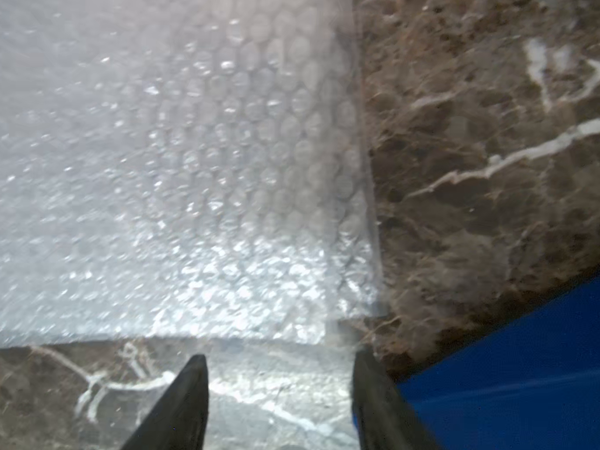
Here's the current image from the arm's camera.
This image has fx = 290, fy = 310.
Operator: what's the side-to-side gap from the fingers to the bubble wrap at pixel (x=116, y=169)
A. 81 mm to the left
B. 81 mm to the right
Robot: A.
Operator: In the gripper's frame, where vertically is the bubble wrap compared with the gripper's line of pointing?
A. 37 mm up
B. 37 mm down
Robot: A.
Operator: Along the approach axis only, how far from the fingertips to the bubble wrap?
A. 72 mm
B. 140 mm
Robot: A.
